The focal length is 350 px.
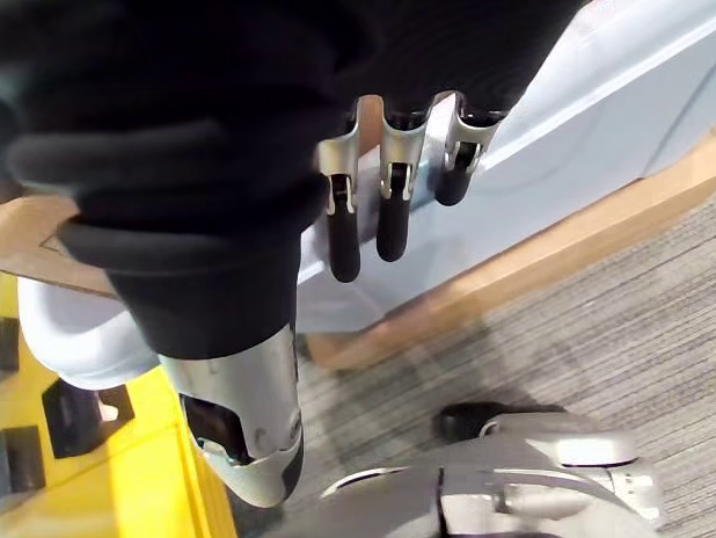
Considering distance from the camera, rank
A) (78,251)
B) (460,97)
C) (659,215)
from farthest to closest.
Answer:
1. (659,215)
2. (460,97)
3. (78,251)

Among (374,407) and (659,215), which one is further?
(374,407)

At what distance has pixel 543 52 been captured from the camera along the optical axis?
0.238 ft

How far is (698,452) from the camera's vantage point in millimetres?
461

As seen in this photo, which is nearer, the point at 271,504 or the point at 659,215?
the point at 271,504

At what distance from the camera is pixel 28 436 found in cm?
53.4

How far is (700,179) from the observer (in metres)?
0.39

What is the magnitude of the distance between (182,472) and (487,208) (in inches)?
19.58

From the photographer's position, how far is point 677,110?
23.5cm

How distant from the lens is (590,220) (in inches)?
15.96

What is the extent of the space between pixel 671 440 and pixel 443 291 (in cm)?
38.3

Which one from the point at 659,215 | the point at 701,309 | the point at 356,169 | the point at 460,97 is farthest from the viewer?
the point at 701,309

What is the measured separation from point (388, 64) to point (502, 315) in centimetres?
57.9

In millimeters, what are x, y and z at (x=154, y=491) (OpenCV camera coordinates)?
(-275, 301, 454)

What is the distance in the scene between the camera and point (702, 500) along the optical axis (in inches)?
17.54

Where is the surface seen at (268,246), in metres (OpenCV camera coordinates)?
(-0.016, -0.004, 0.061)

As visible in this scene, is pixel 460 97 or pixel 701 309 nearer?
pixel 460 97

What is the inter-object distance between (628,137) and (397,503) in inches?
10.67

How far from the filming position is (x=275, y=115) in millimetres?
48

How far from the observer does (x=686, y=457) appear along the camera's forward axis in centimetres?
46.3

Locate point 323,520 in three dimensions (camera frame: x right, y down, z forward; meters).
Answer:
(-0.013, 0.094, 0.127)

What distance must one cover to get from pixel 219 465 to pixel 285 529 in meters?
0.06

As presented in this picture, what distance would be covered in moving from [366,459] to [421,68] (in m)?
0.63
